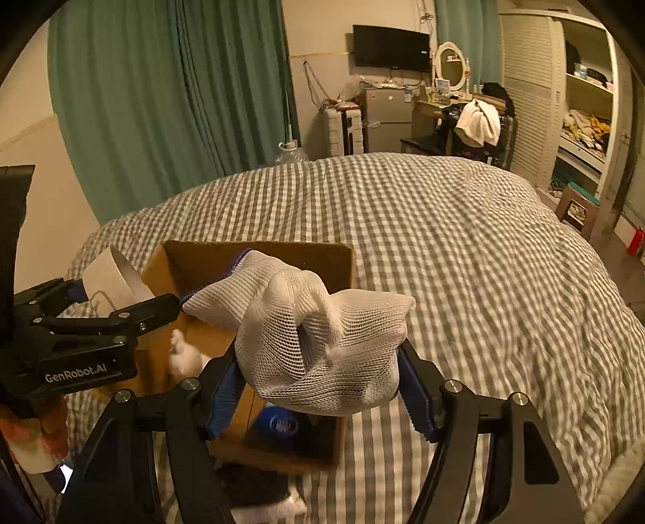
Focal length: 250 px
Input: Can you see whether the surface at x=473, y=360 or the grey checked duvet at x=463, y=250 is farther from the camera?
Output: the grey checked duvet at x=463, y=250
Input: Can you tell if the tape roll at x=113, y=278 is closer to the camera than the surface at x=299, y=208? (yes/no)
Output: yes
Input: the surface at x=357, y=342 further from lens than the surface at x=173, y=242
(yes/no)
Output: no
